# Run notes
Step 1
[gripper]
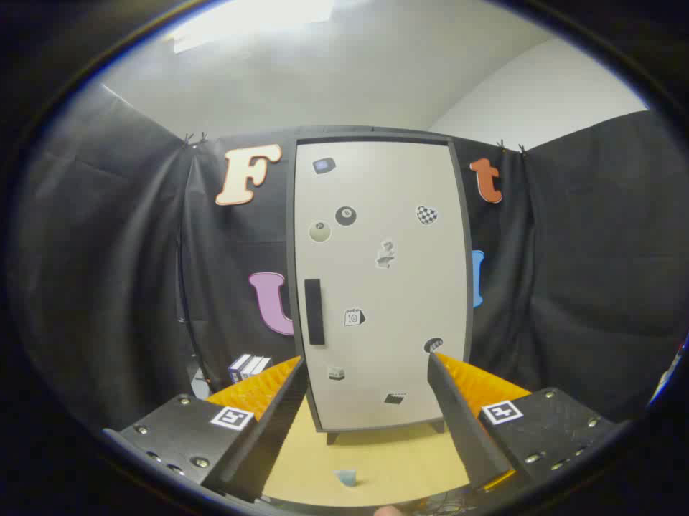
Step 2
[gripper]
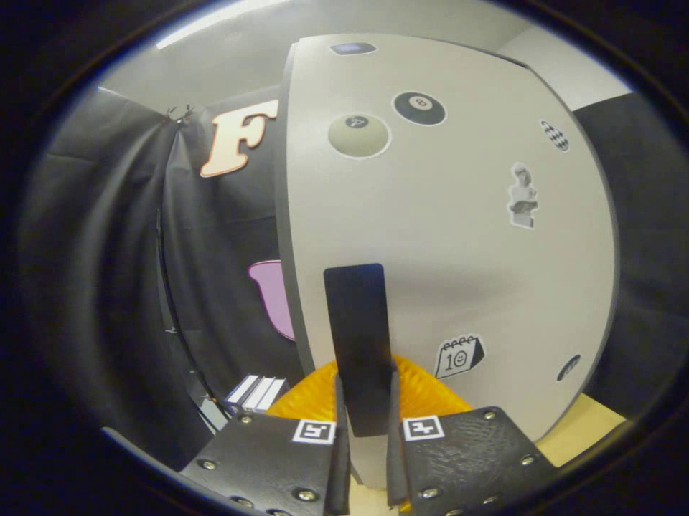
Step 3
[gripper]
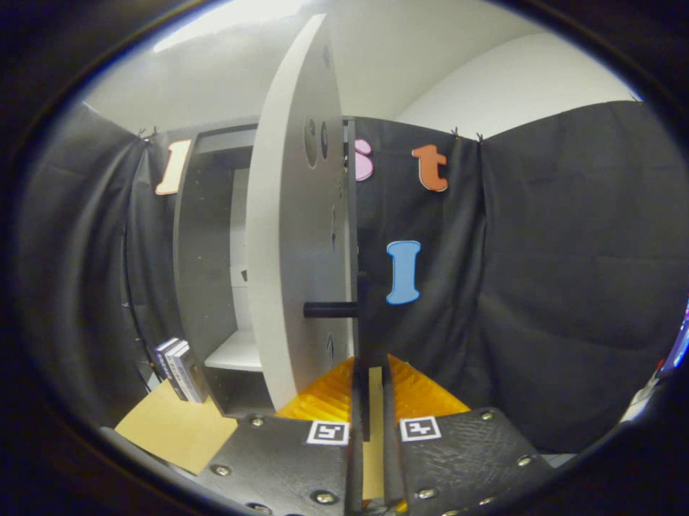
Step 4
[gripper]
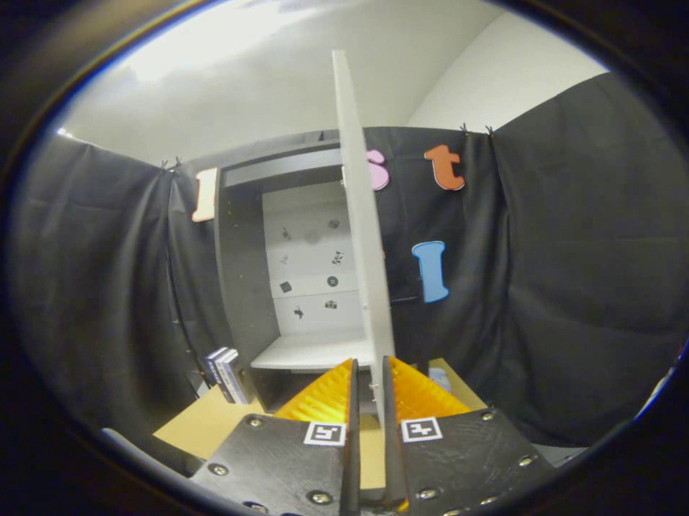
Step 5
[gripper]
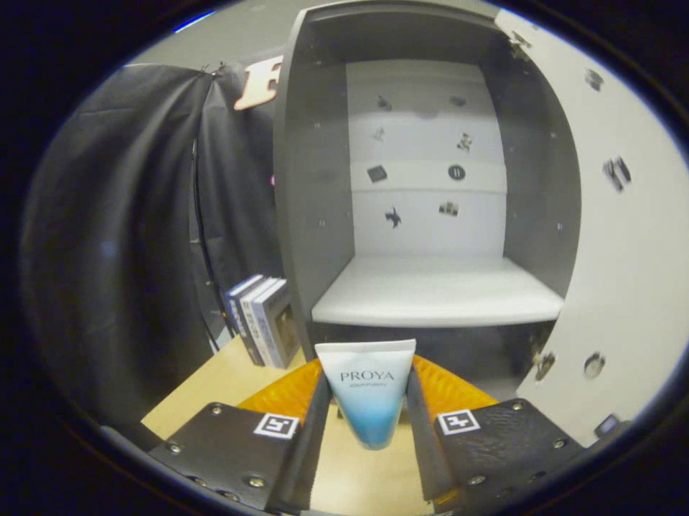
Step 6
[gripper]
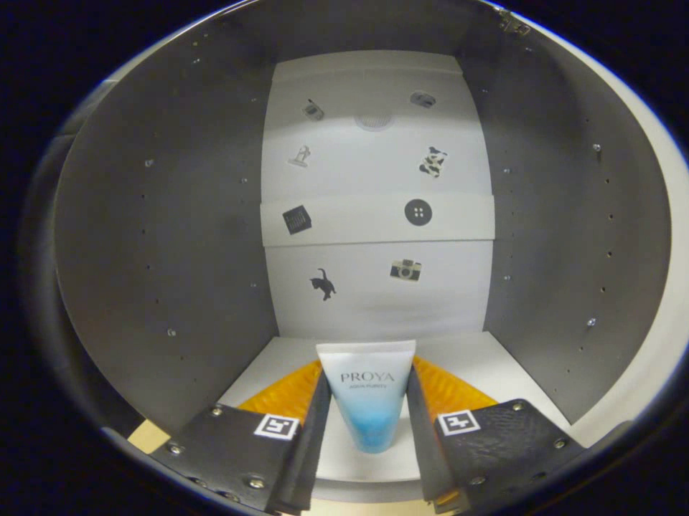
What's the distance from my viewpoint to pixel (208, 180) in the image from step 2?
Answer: 71.9 centimeters
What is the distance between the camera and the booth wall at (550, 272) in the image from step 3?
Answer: 58.7 centimeters
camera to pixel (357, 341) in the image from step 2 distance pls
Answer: 11.9 centimeters
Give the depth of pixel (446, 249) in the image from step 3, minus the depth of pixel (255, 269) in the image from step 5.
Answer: 13.7 centimeters
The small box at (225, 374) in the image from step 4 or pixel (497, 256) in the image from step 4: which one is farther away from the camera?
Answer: pixel (497, 256) in the image from step 4
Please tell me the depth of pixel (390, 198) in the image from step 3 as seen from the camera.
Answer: 89.4 centimeters
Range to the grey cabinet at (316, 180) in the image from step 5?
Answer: 31.3 centimeters
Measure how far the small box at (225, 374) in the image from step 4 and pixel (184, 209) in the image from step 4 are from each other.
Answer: 88.6 centimeters
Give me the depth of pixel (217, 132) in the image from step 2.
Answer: 70.0 centimeters
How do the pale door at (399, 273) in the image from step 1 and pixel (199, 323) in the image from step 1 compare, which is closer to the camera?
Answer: the pale door at (399, 273) in the image from step 1
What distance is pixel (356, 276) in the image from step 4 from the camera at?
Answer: 81.3 centimeters
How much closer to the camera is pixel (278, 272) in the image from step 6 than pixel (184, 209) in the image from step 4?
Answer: 60.4 centimeters
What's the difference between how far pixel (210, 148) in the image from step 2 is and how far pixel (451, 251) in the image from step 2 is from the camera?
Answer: 57.0 centimeters
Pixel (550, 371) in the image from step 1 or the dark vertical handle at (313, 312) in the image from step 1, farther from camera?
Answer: pixel (550, 371) in the image from step 1
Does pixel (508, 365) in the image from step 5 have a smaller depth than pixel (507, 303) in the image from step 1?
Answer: yep
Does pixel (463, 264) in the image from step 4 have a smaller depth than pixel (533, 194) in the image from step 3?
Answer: nope
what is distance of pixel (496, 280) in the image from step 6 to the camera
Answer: 30.0 centimeters
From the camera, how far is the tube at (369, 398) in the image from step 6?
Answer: 10.9 centimeters
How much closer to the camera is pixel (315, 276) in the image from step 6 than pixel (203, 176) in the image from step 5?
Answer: 34.2 centimeters
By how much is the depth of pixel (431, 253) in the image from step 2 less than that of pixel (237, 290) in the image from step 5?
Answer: 36.4 centimeters
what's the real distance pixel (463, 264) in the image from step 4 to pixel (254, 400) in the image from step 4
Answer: 108.9 centimeters
